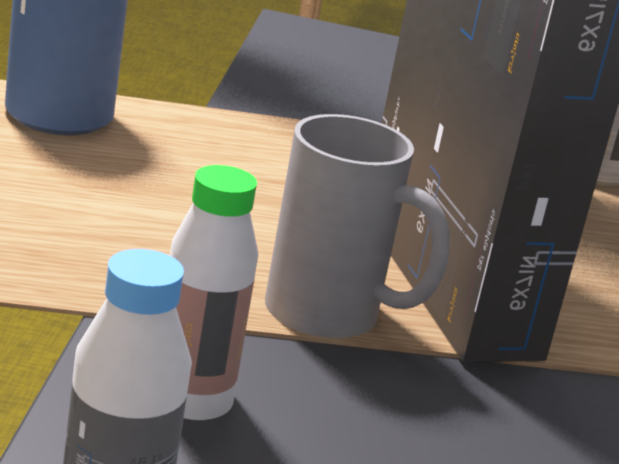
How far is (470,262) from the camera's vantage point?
81.2cm

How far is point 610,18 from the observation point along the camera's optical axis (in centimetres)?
74.0

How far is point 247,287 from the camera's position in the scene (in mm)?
709

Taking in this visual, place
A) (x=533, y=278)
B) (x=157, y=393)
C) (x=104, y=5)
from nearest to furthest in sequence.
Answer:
(x=157, y=393)
(x=533, y=278)
(x=104, y=5)

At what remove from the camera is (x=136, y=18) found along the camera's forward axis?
3.263m

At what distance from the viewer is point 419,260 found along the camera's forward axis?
0.881 meters

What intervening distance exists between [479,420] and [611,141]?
14.18 inches

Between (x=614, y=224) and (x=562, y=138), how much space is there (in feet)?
0.913

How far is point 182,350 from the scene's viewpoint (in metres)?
0.586

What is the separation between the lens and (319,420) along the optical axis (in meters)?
0.750

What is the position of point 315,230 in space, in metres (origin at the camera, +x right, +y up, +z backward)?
(0.003, 0.001, -0.794)

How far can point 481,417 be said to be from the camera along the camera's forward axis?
0.779 meters

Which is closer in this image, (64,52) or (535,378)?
(535,378)

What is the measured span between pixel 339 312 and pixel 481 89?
0.147m

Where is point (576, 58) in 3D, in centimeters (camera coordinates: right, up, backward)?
(13.7, 8.9, -74.6)

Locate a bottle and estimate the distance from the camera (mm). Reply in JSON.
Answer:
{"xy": [131, 367], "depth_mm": 572}

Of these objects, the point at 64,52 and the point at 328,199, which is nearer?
the point at 328,199

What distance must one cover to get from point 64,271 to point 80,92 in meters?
0.194
